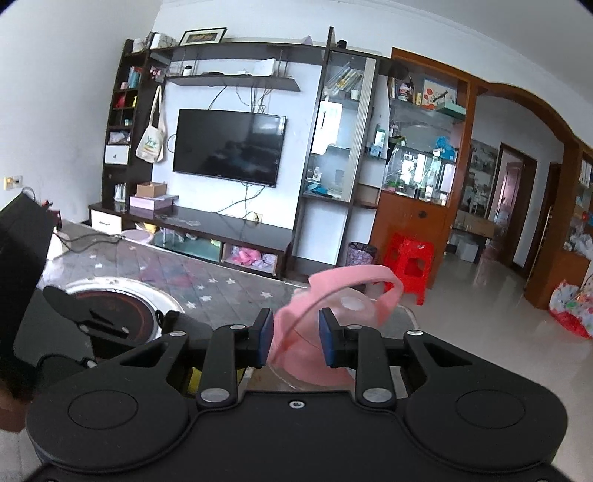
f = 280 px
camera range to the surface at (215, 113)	227.7 cm
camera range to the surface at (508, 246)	411.1 cm
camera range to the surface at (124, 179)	236.9 cm
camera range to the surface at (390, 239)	240.7 cm
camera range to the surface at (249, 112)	225.2 cm
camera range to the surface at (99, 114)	197.0 cm
